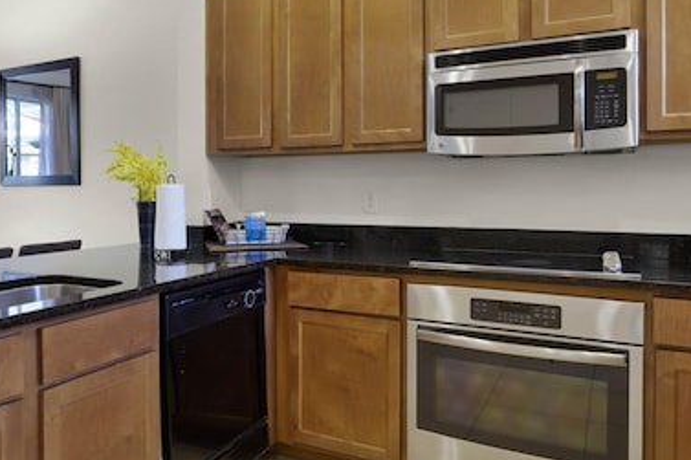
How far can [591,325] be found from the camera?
1945 mm

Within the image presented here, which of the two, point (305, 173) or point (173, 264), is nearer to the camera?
point (173, 264)

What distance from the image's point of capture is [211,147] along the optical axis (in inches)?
112

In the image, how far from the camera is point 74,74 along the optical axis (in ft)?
11.3

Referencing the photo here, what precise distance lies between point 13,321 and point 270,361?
127cm

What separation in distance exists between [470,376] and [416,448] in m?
0.37

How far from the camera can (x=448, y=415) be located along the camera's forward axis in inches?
85.5

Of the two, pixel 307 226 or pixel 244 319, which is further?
pixel 307 226

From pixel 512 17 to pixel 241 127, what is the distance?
139 centimetres

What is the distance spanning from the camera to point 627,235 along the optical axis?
242cm

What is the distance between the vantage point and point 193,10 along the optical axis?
109 inches

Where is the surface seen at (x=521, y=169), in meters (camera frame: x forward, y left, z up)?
(2.58, -0.80, 0.29)

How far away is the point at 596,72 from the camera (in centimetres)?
209

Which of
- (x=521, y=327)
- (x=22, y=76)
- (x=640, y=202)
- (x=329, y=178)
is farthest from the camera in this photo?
(x=22, y=76)

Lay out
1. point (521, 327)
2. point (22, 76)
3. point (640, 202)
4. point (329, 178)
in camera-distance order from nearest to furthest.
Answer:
point (521, 327) < point (640, 202) < point (329, 178) < point (22, 76)

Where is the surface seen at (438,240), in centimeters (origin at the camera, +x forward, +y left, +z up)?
(274, -45, -5)

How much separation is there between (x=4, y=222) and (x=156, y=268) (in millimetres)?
2569

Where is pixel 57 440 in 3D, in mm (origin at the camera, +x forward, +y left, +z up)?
(1452, 778, -565)

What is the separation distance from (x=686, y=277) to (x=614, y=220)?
1.80 ft

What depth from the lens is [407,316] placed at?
2.20 m

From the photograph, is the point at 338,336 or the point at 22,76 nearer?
the point at 338,336

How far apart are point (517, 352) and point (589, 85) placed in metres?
1.03

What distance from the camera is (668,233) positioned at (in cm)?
236
